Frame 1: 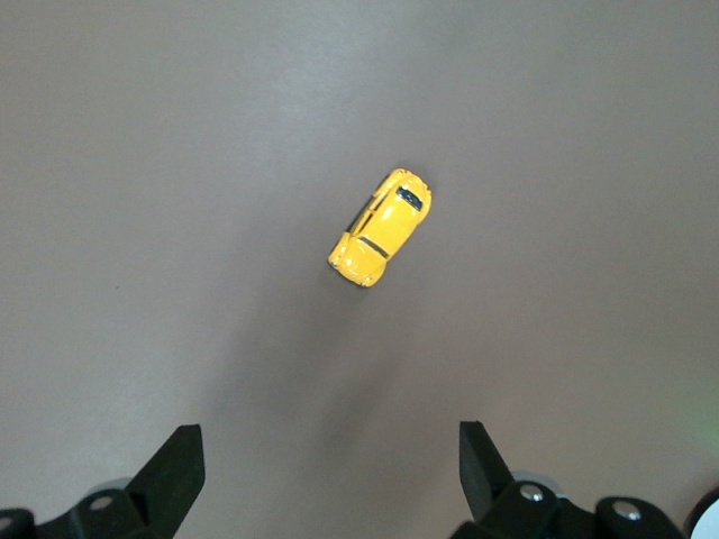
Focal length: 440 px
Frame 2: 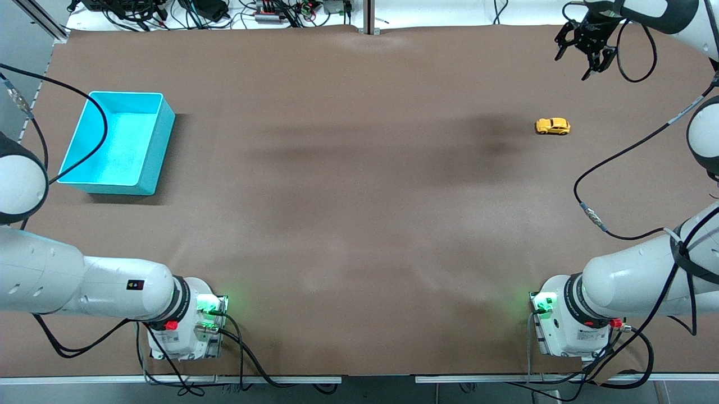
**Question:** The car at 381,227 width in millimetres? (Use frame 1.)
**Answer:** around 44 mm

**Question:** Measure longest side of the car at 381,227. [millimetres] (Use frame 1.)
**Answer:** around 108 mm

